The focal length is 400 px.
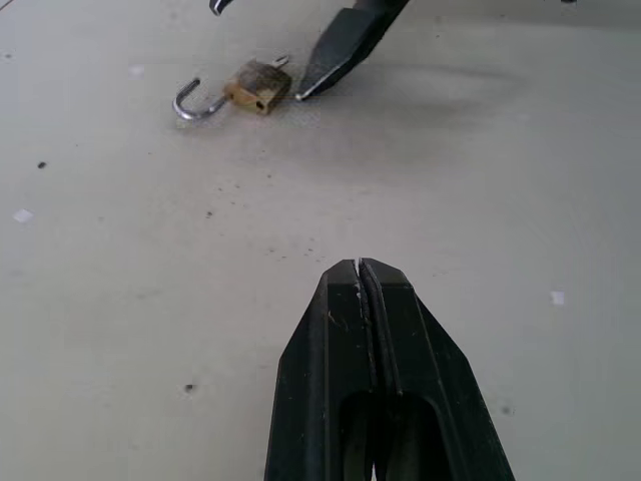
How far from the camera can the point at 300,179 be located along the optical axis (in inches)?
6.21

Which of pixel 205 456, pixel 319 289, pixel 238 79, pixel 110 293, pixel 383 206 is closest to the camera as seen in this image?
pixel 319 289

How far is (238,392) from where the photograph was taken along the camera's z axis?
111mm

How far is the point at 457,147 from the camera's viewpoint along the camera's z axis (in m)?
0.17

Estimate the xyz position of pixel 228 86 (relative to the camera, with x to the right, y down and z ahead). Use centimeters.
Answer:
(-4.2, -7.1, 18.0)

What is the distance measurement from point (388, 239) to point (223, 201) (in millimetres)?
63

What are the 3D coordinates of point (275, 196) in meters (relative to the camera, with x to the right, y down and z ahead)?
(-0.017, -0.018, 0.152)

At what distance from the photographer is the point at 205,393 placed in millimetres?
110

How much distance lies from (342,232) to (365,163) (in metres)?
0.04

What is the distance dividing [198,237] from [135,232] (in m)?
0.02

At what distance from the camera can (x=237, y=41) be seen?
0.681ft

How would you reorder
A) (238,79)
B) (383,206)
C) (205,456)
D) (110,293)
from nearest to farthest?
(205,456) → (110,293) → (383,206) → (238,79)

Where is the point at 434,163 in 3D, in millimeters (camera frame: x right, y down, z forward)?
(47, -33, 165)

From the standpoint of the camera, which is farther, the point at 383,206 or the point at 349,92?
the point at 349,92

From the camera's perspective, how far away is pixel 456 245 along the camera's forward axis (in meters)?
0.14

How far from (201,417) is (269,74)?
147 millimetres

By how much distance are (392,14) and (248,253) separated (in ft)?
0.38

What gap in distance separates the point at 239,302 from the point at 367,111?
10.7 cm

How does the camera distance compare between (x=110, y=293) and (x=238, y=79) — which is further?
(x=238, y=79)

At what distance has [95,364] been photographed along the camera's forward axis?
0.375ft

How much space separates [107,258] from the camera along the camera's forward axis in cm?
13.4

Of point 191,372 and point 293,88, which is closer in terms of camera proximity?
point 191,372

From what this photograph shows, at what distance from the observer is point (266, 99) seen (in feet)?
0.57
